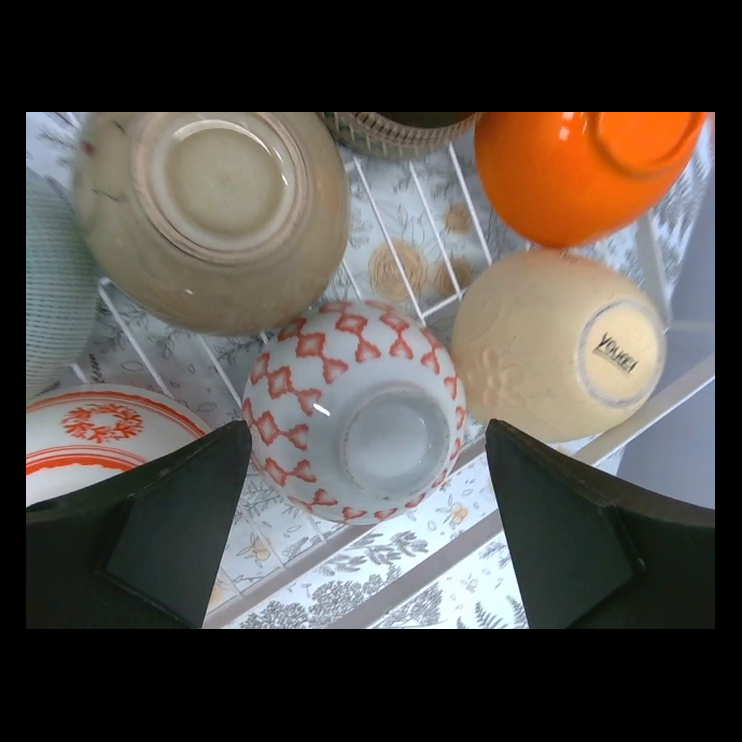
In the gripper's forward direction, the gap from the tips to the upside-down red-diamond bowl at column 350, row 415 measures 1.3 centimetres.
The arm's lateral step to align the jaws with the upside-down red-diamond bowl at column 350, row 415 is 0.7 centimetres to the left.
